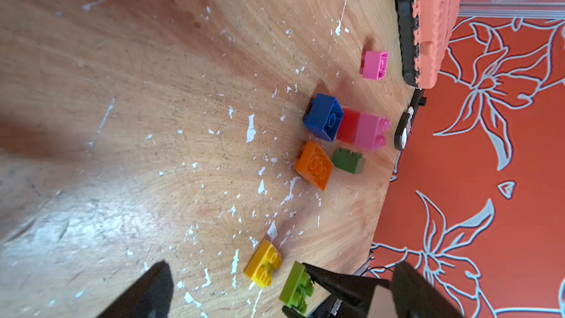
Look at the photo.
<question>Is the blue brick @ <325, 115> to the left of the fingers? Answer in JSON.</question>
<answer>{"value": false}</answer>
<question>Relative to the orange brick @ <315, 167>, is the gripper on the left side? Answer in JSON.</question>
<answer>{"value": true}</answer>
<question>Which direction in the image, down or up, should the blue brick @ <325, 115> be moved toward the orange brick @ <315, 167>? Answer in JSON.</question>
<answer>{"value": "down"}</answer>
<question>Which way — right or left — should the gripper move to back off from the yellow lego brick @ <265, 263>? Answer in JSON.</question>
<answer>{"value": "right"}</answer>
